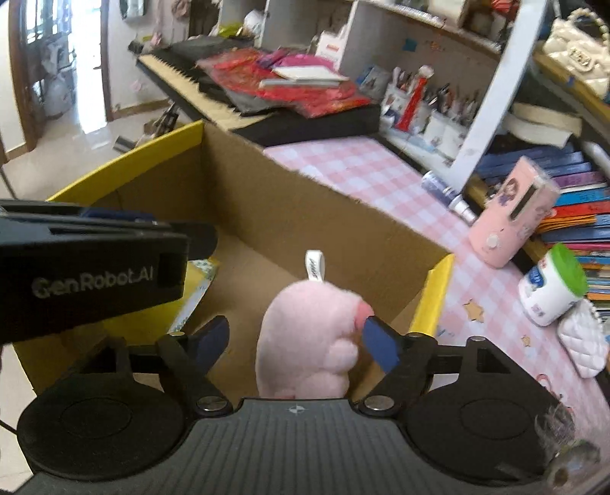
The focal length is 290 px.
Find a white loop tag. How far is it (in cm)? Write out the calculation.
Position in the image: (316, 266)
Edges: (315, 249), (315, 280)
Size in pixels = 280 − 249 = 31 px
Physical size ≈ 2.2 cm
Depth = focal length × physical size / size in pixels = 290 × 2.2 / 31 = 20.6 cm
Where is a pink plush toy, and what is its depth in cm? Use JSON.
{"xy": [309, 335], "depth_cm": 17.5}
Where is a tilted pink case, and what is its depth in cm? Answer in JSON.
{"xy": [511, 213], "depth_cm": 30.9}
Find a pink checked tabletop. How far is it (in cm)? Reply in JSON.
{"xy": [365, 167], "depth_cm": 46.7}
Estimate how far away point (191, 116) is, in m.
0.528
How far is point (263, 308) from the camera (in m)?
0.258
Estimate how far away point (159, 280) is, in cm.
7.3
